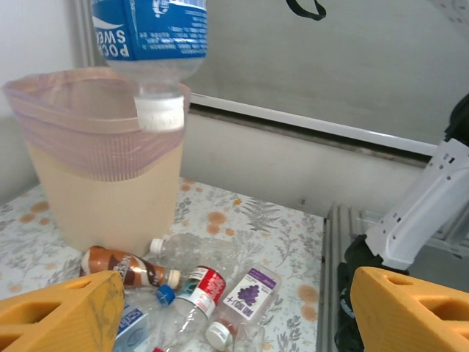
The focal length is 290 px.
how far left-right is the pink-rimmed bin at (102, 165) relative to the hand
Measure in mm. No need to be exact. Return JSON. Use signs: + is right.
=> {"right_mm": -191}
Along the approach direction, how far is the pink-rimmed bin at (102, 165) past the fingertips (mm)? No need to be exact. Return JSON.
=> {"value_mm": 308}
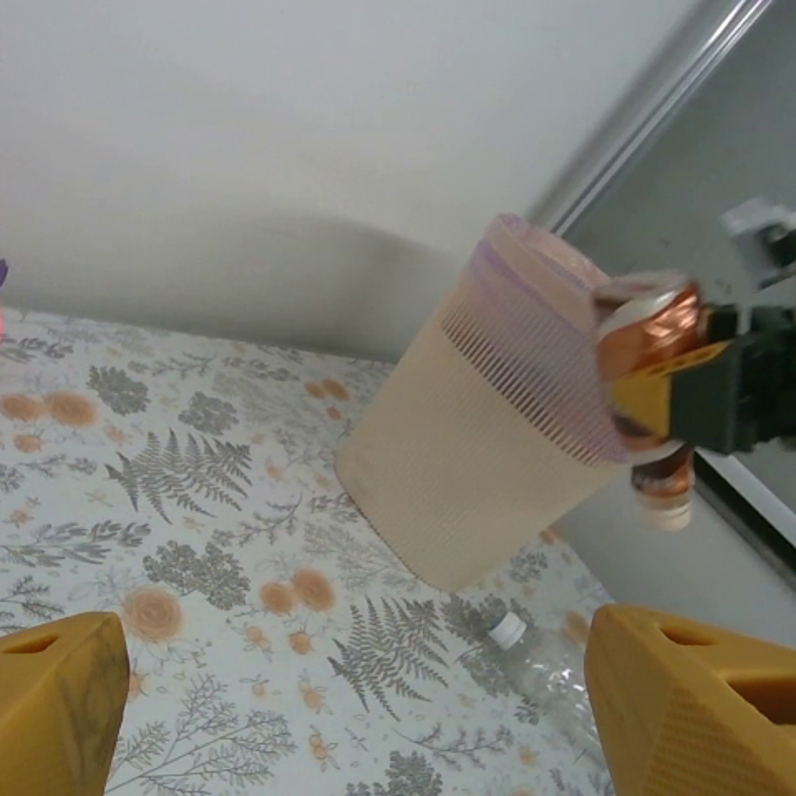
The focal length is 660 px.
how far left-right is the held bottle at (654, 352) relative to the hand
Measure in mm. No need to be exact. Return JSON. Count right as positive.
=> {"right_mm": 173}
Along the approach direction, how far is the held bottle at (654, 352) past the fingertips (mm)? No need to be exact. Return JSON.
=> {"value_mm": 279}
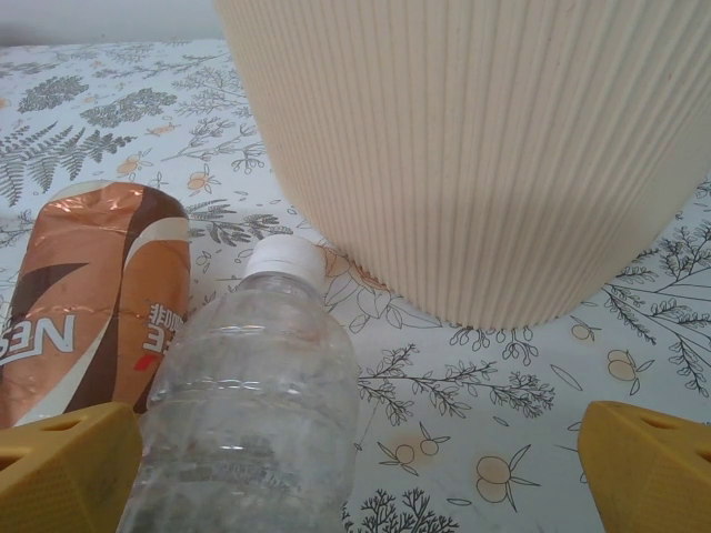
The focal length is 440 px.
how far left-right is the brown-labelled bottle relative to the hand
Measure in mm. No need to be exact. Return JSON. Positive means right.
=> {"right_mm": -87}
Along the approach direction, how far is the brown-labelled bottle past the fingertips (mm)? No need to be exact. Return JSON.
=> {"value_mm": 57}
